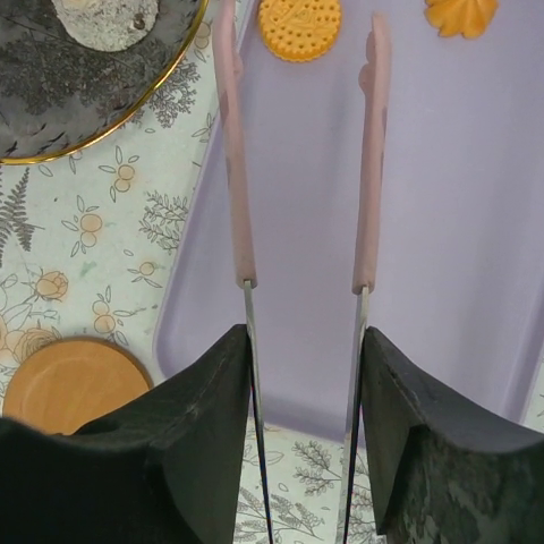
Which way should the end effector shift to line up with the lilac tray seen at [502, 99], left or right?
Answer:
Right.
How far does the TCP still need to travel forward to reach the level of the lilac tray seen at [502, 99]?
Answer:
Approximately 0.188 meters.
